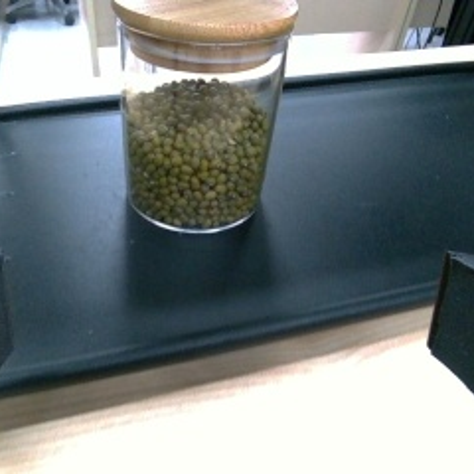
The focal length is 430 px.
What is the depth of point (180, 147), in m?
0.164
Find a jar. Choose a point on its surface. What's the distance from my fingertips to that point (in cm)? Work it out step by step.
Where the fingertips would meet: at (216, 265), depth ≈ 11.4 cm
Jar: at (204, 48), depth ≈ 13.6 cm
Forward = object depth − fingertip depth = 13.6 − 11.4 = 2.2 cm
Right of the fingertips ≈ -0.2 cm
Down from the fingertips ≈ -6.8 cm
Distance = √(forward² + right² + down²) = √(2.2² + (-0.2)² + (-6.8)²) = 7.1 cm
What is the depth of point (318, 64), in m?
0.368
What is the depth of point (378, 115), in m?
0.273
